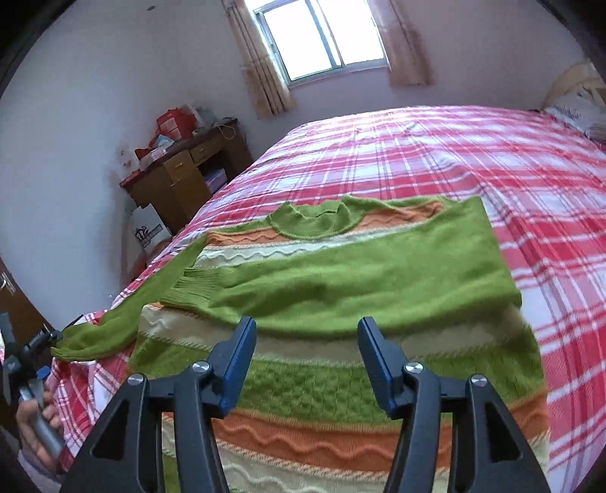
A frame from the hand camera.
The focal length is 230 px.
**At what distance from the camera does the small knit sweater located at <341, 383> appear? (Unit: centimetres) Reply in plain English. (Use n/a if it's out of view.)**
About 15 centimetres from the camera.

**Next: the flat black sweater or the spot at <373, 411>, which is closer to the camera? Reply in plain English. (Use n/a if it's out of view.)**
n/a

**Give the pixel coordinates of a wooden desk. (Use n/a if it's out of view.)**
<181, 178>

